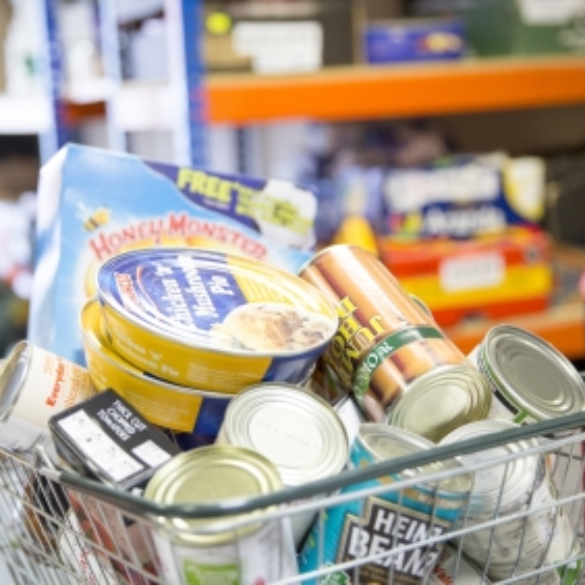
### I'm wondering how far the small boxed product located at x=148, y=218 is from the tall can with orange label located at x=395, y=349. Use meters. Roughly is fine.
They're about 0.23 meters apart.

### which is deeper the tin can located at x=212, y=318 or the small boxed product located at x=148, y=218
That would be the small boxed product.

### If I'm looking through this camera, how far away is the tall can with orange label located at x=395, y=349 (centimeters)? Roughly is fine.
Maybe 95 centimeters.

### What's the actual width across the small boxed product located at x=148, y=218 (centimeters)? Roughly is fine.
Approximately 19 centimeters.

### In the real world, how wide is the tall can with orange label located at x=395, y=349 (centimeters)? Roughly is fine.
I'd estimate 6 centimeters.

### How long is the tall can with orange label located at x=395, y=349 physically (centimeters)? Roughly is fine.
That's around 13 centimeters.

